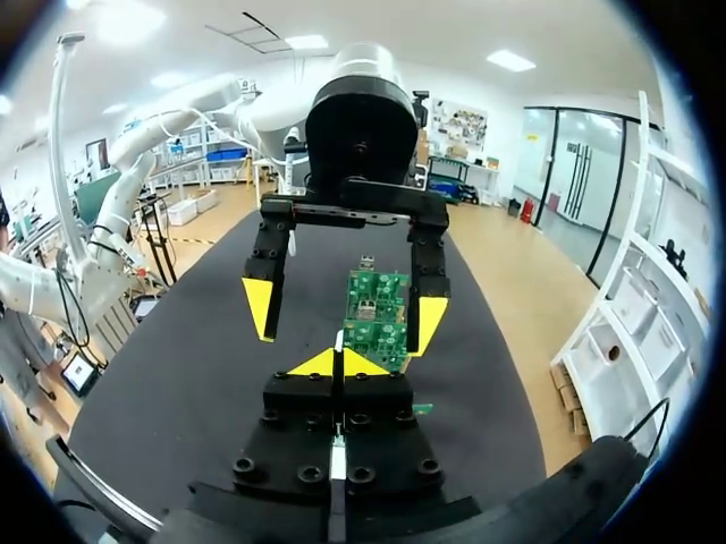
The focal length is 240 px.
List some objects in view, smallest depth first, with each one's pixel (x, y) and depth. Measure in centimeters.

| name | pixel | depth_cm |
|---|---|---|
| green circuit board | [374, 325] | 19.7 |
| white storage bin | [183, 212] | 254.8 |
| white storage bin | [204, 200] | 294.9 |
| red fire extinguisher | [528, 206] | 332.1 |
| black trash bin | [514, 206] | 351.4 |
| blue storage bin | [231, 153] | 382.9 |

